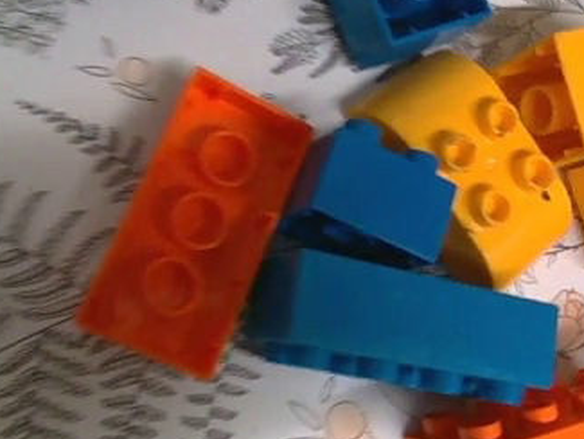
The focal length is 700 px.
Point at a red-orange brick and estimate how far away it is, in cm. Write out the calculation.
Pixel: (194, 222)
Edge pixels: (141, 352), (261, 99)
Apparent span = √((261 - 141)² + (352 - 99)²) = 280 px
Physical span ≈ 6.3 cm
Depth = focal length × physical span / apparent span = 700 × 6.3 / 280 = 15.8 cm
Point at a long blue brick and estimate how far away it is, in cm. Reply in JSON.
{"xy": [407, 321], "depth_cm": 14.8}
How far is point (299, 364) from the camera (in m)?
0.148
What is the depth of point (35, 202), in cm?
15.8
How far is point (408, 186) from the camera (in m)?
0.152
